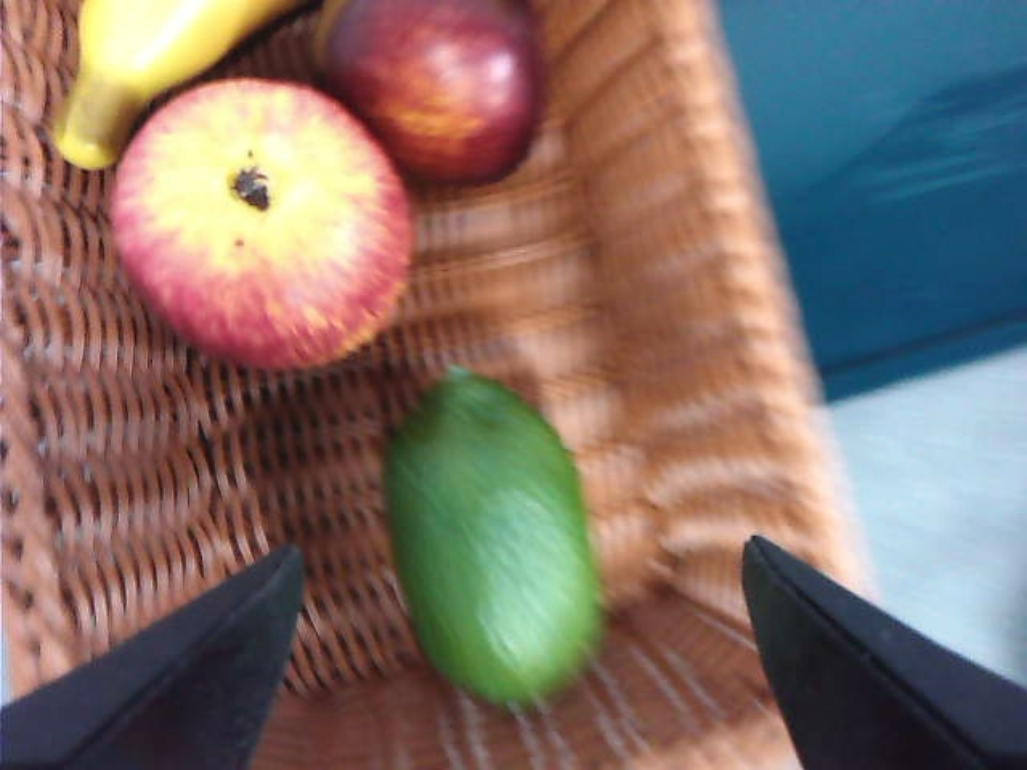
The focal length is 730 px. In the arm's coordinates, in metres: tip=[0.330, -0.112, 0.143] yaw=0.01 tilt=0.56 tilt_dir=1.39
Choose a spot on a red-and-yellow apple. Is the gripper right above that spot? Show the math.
Red-and-yellow apple: pixel (262, 212)
Spot straight below the gripper: (503, 549)
Offset right in the image ≈ -0.056 m
Offset up in the image ≈ 0.076 m
Image right, in the arm's axes = (cos(yaw), sin(yaw)) = (cos(0.01), sin(0.01)) = (1.000, 0.010)
Image up, in the arm's axes = (-sin(yaw), cos(yaw)) = (-0.010, 1.000)
Move = offset right × image right + offset up × image up = -0.056 × (1.000, 0.010) + 0.076 × (-0.010, 1.000) = (-0.057, 0.075) m
New position = tip + move = (0.330, -0.112) + (-0.057, 0.075) = (0.273, -0.037) m
Distance to move = √((-0.057)² + 0.075²) = 0.094 m
Lined up (within 0.02 m)? 0.094 ≥ 0.02, so no
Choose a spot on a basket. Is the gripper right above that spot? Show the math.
Basket: pixel (607, 279)
Spot straight below the gripper: (503, 549)
Offset right in the image ≈ 0.039 m
Offset up in the image ≈ 0.085 m
Image right, in the arm's axes = (cos(yaw), sin(yaw)) = (cos(0.01), sin(0.01)) = (1.000, 0.010)
Image up, in the arm's axes = (-sin(yaw), cos(yaw)) = (-0.010, 1.000)
Move = offset right × image right + offset up × image up = 0.039 × (1.000, 0.010) + 0.085 × (-0.010, 1.000) = (0.038, 0.085) m
New position = tip + move = (0.330, -0.112) + (0.038, 0.085) = (0.368, -0.027) m
Distance to move = √(0.038² + 0.085²) = 0.093 m
Lined up (within 0.02 m)? 0.093 ≥ 0.02, so no
